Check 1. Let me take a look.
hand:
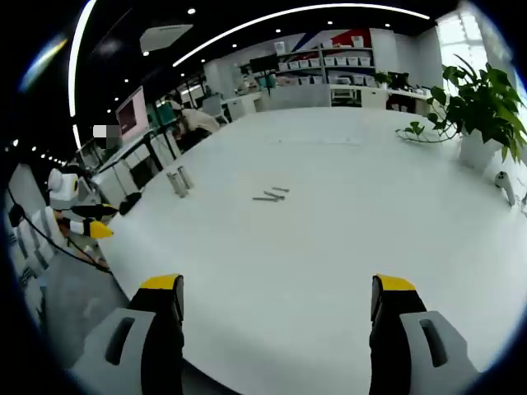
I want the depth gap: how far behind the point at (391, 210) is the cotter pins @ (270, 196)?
9.5 cm
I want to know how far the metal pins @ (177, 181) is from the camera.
40.3 cm
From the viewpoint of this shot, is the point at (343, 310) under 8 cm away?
No
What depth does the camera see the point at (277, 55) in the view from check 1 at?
392.8 cm
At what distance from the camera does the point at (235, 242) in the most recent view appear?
26.4 cm
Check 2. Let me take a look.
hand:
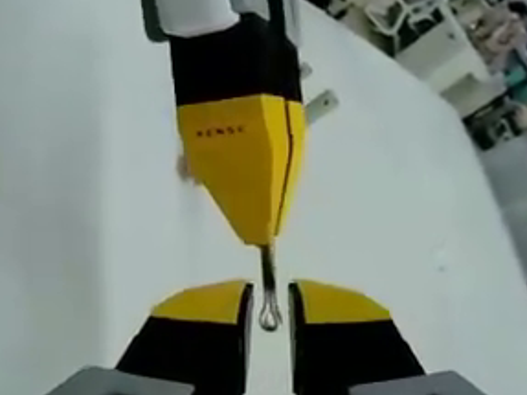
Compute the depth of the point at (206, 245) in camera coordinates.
27.7 cm
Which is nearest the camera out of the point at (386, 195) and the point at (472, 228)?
The point at (386, 195)
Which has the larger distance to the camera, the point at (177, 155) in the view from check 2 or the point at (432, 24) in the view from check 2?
The point at (432, 24) in the view from check 2
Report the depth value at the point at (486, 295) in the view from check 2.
62.4 cm
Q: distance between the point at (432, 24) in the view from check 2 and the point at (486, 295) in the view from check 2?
343.7 cm
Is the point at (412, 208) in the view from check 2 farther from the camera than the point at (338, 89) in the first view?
No
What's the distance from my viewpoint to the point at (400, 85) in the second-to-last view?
202.0 cm
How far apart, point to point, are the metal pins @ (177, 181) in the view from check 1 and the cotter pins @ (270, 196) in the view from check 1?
25.5 cm
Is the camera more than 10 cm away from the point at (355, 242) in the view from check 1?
Yes
